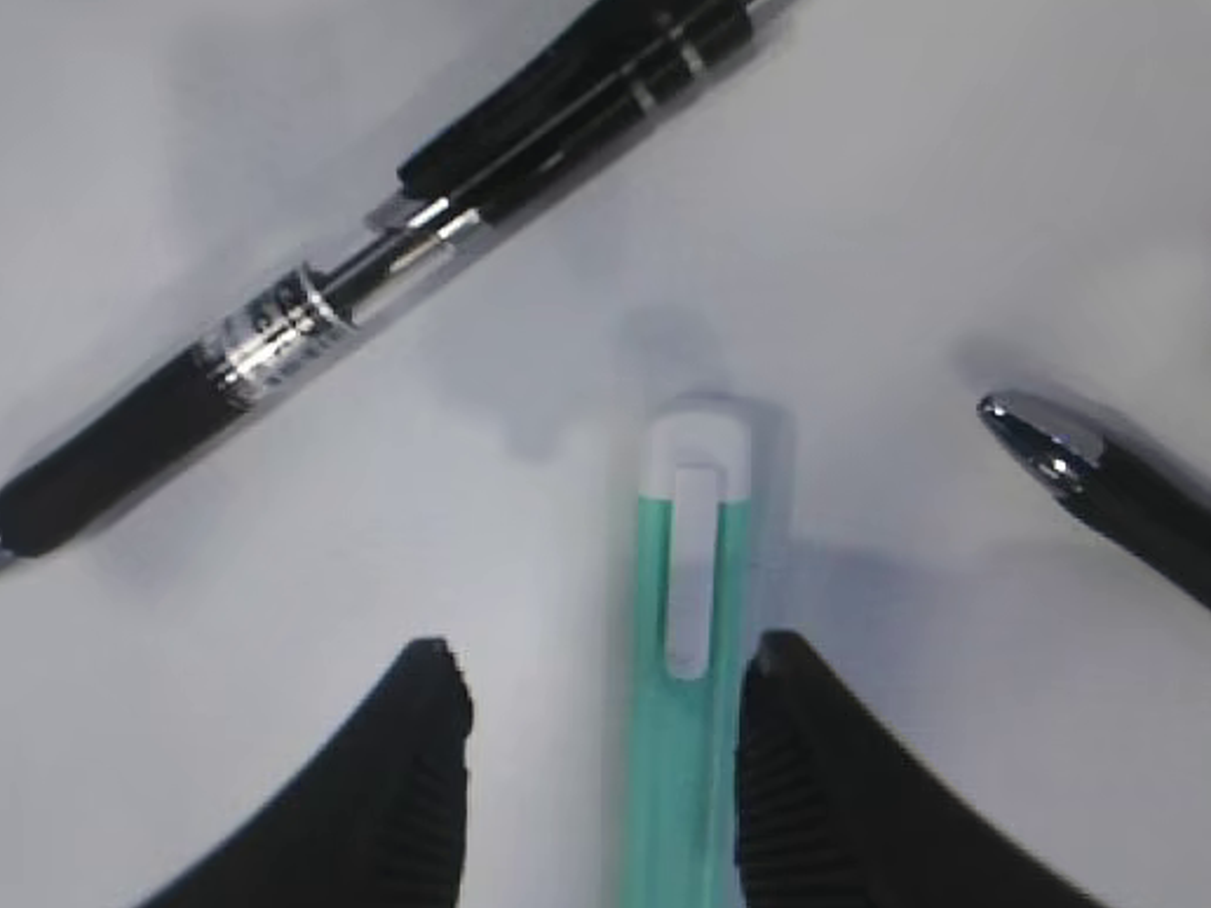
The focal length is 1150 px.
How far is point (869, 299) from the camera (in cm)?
16.1
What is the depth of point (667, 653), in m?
0.16
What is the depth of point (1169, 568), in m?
0.16
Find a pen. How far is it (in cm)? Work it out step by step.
Position in the image: (1167, 524)
Opposite edges: (1154, 569), (1204, 498)
Span in pixels = √((1204 − 1154)² + (569 − 498)²) = 87 px
Physical span ≈ 1.2 cm
Depth = focal length × physical span ÷ span in pixels = 1150 × 1.2 ÷ 87 = 15.9 cm
